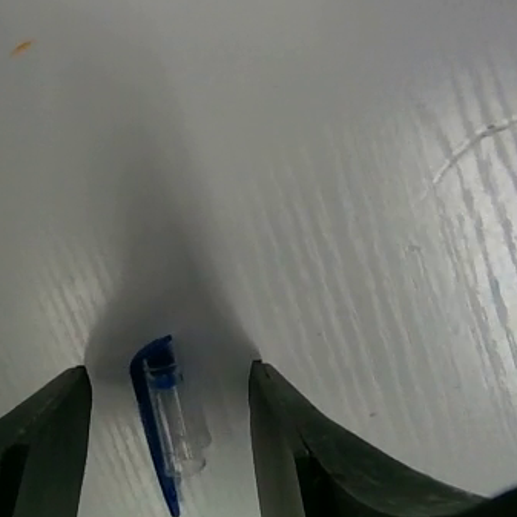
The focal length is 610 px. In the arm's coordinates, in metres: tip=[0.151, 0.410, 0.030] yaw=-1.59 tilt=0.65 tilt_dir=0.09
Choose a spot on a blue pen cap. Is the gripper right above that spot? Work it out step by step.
Blue pen cap: at (166, 422)
Going straight down, the gripper lands at: (169, 377)
Gap right in the image ≈ -0.002 m
Gap up in the image ≈ -0.013 m
Image right, in the arm's axes = (cos(yaw), sin(yaw)) = (cos(-1.59), sin(-1.59)) = (-0.019, -1.000)
Image up, in the arm's axes = (-sin(yaw), cos(yaw)) = (1.000, -0.019)
Move = gap right * image right + gap up * image up = -0.002 * (-0.019, -1.000) + (-0.013) * (1.000, -0.019) = (-0.013, 0.002) m
Goal = tip + move = (0.151, 0.410) + (-0.013, 0.002) = (0.138, 0.412) m
Length of the move = sqrt((-0.013)^2 + 0.002^2) = 0.013 m
Lined up (within 0.02 m)? 0.013 < 0.02, so yes
